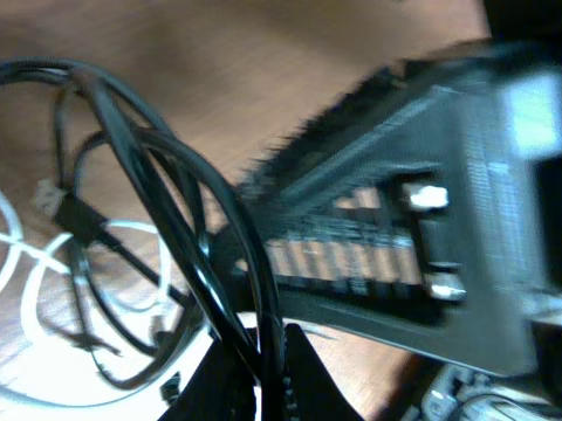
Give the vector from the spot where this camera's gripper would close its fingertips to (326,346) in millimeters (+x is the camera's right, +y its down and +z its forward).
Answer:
(41, 75, 209)

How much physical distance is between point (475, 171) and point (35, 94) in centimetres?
23.5

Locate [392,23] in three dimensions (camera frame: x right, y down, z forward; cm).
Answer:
(11.2, -18.7, 38.5)

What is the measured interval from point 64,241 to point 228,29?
0.627 ft

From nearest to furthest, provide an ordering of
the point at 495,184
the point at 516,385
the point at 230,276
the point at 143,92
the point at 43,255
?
the point at 495,184 < the point at 230,276 < the point at 43,255 < the point at 143,92 < the point at 516,385

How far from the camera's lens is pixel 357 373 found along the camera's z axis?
318mm

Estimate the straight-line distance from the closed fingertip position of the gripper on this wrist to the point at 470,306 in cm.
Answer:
4.9

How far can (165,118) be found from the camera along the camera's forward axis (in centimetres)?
25.3

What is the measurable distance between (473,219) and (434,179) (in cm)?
1.1

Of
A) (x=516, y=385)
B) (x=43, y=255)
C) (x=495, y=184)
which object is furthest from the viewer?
(x=516, y=385)

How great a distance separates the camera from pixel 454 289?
0.085 m

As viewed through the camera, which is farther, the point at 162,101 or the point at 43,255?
the point at 162,101

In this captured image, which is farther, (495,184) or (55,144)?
(55,144)

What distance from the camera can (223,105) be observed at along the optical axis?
0.276 meters

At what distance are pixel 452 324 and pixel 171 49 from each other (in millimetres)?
248

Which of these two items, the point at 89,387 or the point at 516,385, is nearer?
the point at 89,387

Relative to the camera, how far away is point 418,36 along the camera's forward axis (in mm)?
404

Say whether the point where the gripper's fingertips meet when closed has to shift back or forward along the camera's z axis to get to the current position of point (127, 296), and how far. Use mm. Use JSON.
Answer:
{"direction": "forward", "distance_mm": 134}

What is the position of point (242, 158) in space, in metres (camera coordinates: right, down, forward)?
(-0.028, -0.039, 0.281)

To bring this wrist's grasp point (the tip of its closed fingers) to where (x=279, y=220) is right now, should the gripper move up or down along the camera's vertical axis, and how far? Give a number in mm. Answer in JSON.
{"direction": "up", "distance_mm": 31}

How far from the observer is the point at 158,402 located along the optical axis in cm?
23.4

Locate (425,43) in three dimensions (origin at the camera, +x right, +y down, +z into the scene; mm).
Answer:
(153, -177, 409)

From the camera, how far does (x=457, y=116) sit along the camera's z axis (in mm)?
70

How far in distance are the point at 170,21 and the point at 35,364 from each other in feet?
0.761

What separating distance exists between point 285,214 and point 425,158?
0.034m

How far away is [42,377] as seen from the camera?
0.202m

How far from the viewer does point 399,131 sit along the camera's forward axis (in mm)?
73
